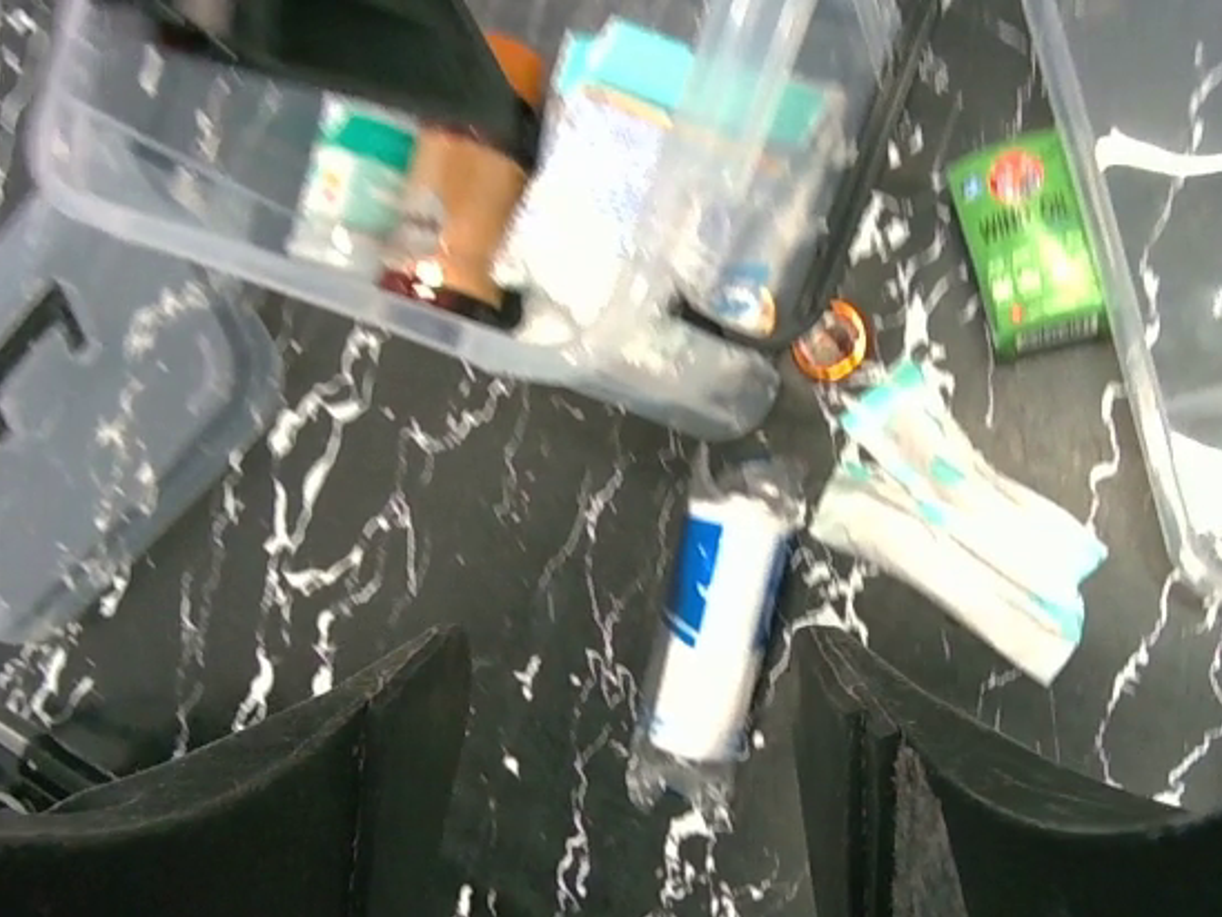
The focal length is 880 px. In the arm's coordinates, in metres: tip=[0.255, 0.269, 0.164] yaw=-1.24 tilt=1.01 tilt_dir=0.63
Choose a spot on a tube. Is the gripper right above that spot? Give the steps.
Tube: at (715, 615)
Spot straight below the gripper: (833, 618)
Gap right in the image: about -0.028 m
Gap up in the image: about 0.001 m
Image right, in the arm's axes = (cos(yaw), sin(yaw)) = (cos(-1.24), sin(-1.24)) = (0.325, -0.946)
Image up, in the arm's axes = (-sin(yaw), cos(yaw)) = (0.946, 0.325)
Move = gap right * image right + gap up * image up = -0.028 * (0.325, -0.946) + 0.001 * (0.946, 0.325) = (-0.008, 0.027) m
New position = tip + move = (0.255, 0.269) + (-0.008, 0.027) = (0.247, 0.296) m
Length of the move = sqrt((-0.008)^2 + 0.027^2) = 0.028 m
Lined up (within 0.02 m)? 0.028 >= 0.02, so no
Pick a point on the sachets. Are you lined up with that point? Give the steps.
Sachets: at (964, 535)
Spot straight below the gripper: (833, 618)
Gap right in the image: about 0.043 m
Gap up in the image: about 0.026 m
Image right, in the arm's axes = (cos(yaw), sin(yaw)) = (cos(-1.24), sin(-1.24)) = (0.325, -0.946)
Image up, in the arm's axes = (-sin(yaw), cos(yaw)) = (0.946, 0.325)
Move = gap right * image right + gap up * image up = 0.043 * (0.325, -0.946) + 0.026 * (0.946, 0.325) = (0.039, -0.032) m
New position = tip + move = (0.255, 0.269) + (0.039, -0.032) = (0.294, 0.237) m
Length of the move = sqrt(0.039^2 + (-0.032)^2) = 0.050 m
Lined up (within 0.02 m)? 0.050 >= 0.02, so no
